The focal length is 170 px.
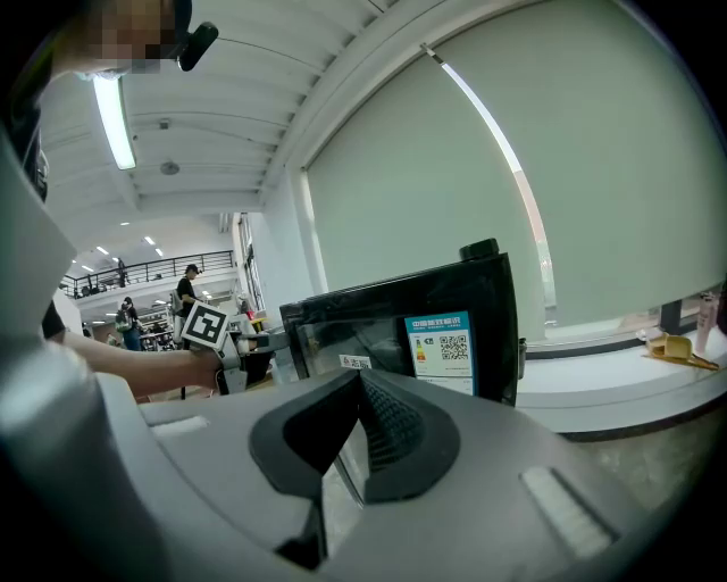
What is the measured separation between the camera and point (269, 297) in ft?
9.59

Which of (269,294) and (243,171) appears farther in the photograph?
(269,294)

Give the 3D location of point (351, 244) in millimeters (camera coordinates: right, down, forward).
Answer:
(-95, -392, 1568)

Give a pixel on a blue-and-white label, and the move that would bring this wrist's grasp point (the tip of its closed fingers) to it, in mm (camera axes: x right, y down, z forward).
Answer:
(441, 347), offset (101, 18, 80)

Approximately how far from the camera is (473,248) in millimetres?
159

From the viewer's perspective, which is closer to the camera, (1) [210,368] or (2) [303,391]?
(2) [303,391]

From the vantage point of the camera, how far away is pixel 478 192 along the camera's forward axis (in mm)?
794

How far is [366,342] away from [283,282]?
7.843ft

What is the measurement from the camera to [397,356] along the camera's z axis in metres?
0.23

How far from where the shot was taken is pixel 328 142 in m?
1.55

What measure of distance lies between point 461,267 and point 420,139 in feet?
4.24

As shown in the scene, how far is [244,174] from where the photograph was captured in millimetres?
1938

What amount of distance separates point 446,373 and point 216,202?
3278 millimetres

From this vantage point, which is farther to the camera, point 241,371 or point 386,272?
point 386,272

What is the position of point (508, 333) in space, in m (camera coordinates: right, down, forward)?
(0.149, 0.047, 0.140)

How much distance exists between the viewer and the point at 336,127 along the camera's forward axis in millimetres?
1387

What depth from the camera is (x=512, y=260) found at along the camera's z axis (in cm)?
74.7

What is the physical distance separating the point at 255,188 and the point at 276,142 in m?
0.98
